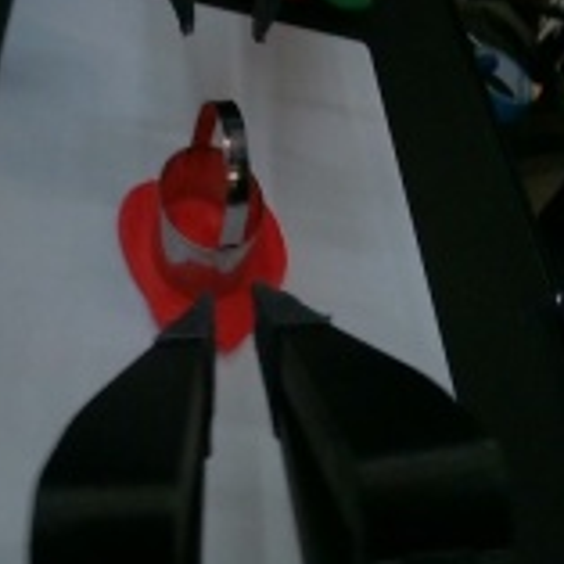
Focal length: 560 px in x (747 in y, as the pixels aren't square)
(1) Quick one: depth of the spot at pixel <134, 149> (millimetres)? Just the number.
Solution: 319
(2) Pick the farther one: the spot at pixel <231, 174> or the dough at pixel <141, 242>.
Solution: dough at pixel <141, 242>
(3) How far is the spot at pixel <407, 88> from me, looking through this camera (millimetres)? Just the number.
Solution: 437
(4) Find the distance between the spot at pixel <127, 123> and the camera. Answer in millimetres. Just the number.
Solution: 326
